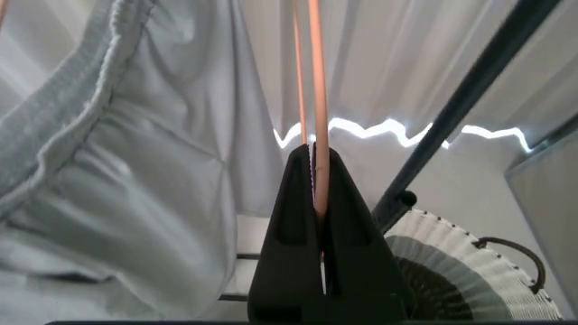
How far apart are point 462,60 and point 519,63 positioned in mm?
220

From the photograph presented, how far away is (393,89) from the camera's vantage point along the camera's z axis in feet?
3.861

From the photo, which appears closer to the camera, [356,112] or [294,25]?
[294,25]

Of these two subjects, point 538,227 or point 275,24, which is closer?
point 275,24

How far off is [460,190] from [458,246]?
25.49 inches

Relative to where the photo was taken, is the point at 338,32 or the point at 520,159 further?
the point at 520,159

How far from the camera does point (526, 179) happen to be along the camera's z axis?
123.5cm

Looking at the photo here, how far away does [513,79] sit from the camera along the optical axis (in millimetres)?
1130

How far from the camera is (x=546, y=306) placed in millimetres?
619

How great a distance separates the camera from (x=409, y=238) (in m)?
0.848

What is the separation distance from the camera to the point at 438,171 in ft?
4.369

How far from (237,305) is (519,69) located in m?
1.342

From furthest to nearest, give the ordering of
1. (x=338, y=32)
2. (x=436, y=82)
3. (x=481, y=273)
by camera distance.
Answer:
(x=436, y=82), (x=338, y=32), (x=481, y=273)

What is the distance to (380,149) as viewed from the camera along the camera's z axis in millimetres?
1388

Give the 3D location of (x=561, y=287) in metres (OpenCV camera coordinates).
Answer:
(1.005, 0.464, 1.064)

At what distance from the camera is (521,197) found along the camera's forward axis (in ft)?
4.104

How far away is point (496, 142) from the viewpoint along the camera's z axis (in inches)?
55.49

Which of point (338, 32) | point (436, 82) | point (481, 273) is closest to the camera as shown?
point (481, 273)

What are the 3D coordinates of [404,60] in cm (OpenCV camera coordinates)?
(41.2, -36.3, 103.6)

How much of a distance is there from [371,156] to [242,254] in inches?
28.73

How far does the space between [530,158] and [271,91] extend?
1.128 meters

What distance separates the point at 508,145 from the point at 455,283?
2.892 feet

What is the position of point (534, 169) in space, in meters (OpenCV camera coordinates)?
(1.020, 0.031, 1.200)
